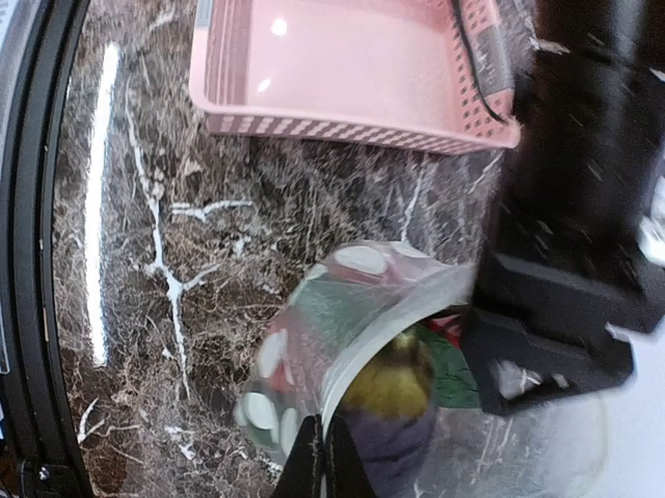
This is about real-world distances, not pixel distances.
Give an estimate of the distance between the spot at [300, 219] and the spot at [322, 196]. My estimate is 0.030 m.
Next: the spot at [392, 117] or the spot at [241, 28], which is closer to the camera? It's the spot at [241, 28].
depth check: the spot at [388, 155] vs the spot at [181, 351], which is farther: The spot at [388, 155] is deeper.
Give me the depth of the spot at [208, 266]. Approximately 0.292 m.
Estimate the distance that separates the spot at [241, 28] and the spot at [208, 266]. Best guess: 0.226 m.
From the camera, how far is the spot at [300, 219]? Depth: 0.318 m.
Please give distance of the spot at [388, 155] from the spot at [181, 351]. I'd say 0.270 m.
